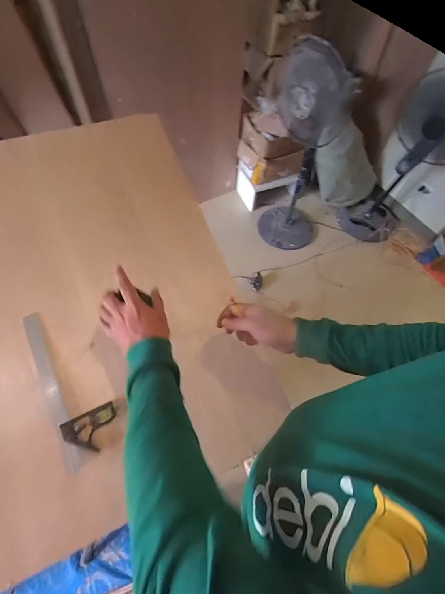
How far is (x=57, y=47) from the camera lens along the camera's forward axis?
125.6cm

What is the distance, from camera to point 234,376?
1.937 ft

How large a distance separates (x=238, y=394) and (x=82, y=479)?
311 mm

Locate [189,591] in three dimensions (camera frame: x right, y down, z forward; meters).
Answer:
(-0.023, 0.206, 0.201)

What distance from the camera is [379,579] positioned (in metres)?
0.157

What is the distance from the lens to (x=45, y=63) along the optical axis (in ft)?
4.226

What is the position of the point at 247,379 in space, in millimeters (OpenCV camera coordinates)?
(52, 169, 590)

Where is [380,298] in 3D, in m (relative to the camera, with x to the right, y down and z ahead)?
(0.999, 0.011, 1.812)

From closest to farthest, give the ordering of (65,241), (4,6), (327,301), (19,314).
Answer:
1. (19,314)
2. (65,241)
3. (4,6)
4. (327,301)

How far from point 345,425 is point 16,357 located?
56.3 centimetres

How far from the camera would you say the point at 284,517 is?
295 millimetres

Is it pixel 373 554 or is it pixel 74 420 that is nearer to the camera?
pixel 373 554

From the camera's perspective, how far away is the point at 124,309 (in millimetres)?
470

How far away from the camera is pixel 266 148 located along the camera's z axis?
1716 mm

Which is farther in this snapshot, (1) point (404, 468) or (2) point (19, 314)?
(2) point (19, 314)

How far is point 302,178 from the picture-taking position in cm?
155.8

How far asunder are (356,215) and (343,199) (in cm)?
14.0

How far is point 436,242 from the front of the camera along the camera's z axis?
182.9cm

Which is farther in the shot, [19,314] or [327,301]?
[327,301]

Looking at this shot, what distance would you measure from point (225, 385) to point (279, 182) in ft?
5.365

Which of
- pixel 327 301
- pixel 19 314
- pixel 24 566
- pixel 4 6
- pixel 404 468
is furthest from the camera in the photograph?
pixel 327 301

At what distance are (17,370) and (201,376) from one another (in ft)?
1.114

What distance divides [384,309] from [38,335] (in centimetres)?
188.5
